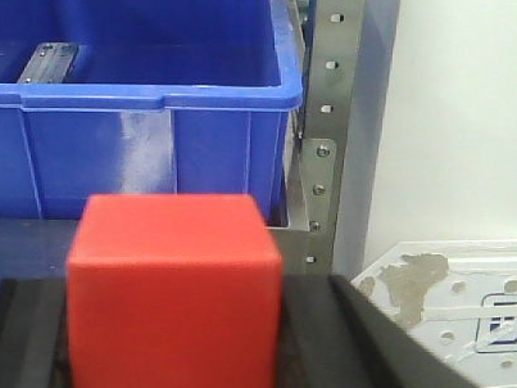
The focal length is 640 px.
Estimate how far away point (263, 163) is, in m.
0.555
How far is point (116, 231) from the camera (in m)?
0.099
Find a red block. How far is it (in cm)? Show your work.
Pixel: (175, 275)
Edges: (68, 319), (279, 319)
Size in the image = 279 - 68 = 211 px
True size: about 3.2 cm
Depth = focal length * true size / size in the image = 640 * 3.2 / 211 = 9.7 cm
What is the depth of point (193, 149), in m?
0.548
